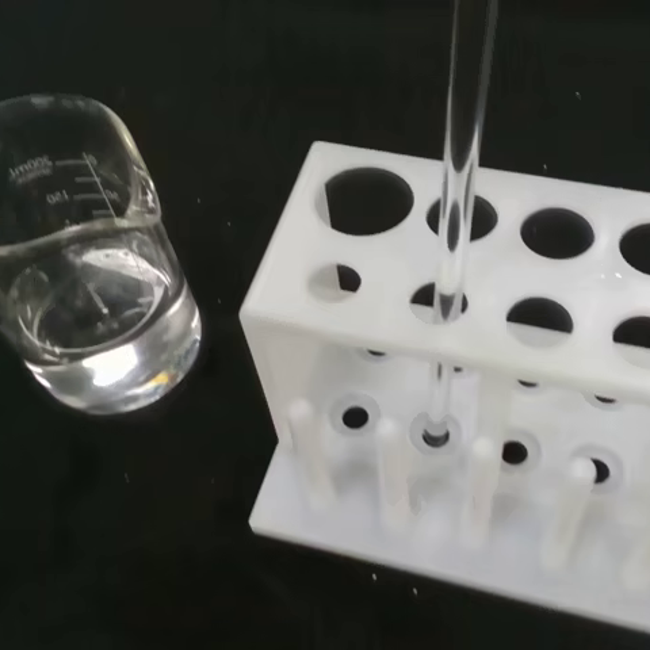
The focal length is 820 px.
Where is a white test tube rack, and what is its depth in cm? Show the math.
Pixel: (620, 473)
Opposite edges: (511, 595), (574, 183)
Apparent size = √((574 - 511)² + (595 - 183)²) = 417 px
Physical size ≈ 13.2 cm
Depth = focal length × physical size / apparent size = 820 × 13.2 / 417 = 26.0 cm
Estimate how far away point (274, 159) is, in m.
0.385
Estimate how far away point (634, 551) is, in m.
0.254
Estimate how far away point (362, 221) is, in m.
0.344
